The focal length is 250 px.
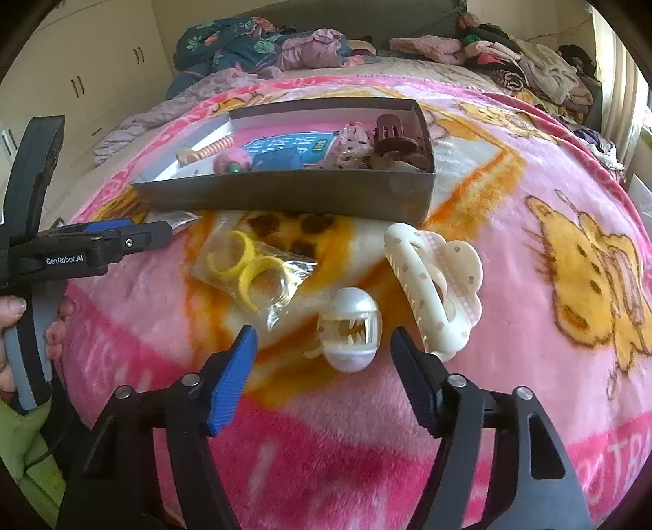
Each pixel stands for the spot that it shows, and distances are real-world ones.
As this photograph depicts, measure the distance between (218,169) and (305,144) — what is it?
0.107 meters

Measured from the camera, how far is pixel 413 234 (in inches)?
5.16

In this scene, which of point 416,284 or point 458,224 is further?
point 458,224

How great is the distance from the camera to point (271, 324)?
0.473 feet

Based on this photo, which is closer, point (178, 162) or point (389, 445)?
point (389, 445)

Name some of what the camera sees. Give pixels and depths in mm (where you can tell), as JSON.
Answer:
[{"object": "grey cardboard box", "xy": [285, 191], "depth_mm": 175}, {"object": "pink cartoon blanket", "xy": [549, 244]}]

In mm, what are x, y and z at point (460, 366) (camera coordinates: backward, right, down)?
(-107, 70, 50)

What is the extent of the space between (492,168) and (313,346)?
0.809 feet

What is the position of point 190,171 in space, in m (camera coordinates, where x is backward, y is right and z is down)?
(-0.243, -0.152, -0.111)

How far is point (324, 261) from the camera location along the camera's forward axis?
0.163 m

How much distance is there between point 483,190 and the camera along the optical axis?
182 millimetres

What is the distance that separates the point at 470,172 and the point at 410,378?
0.211 m

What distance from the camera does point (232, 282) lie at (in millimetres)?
155

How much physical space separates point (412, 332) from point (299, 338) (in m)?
0.062

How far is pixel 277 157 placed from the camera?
0.656ft

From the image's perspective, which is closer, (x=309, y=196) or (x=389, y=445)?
(x=389, y=445)

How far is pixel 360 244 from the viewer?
0.167 m

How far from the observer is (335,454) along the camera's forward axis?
3.67 inches
